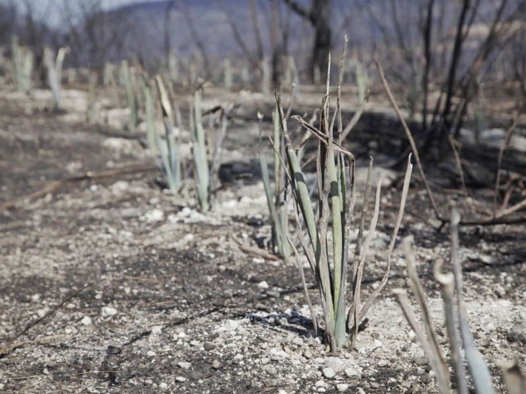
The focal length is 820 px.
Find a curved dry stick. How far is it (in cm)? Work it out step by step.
Location: (411, 143)
Edges: (377, 63), (442, 222)
Apparent size = sqrt((442 - 377)**2 + (222 - 63)**2) = 172 px
Physical size ~ 65.0 cm
Depth = focal length * physical size / apparent size = 820 * 65.0 / 172 = 309.9 cm
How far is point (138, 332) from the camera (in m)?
2.98
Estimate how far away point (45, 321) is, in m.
3.08
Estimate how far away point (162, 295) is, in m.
3.28
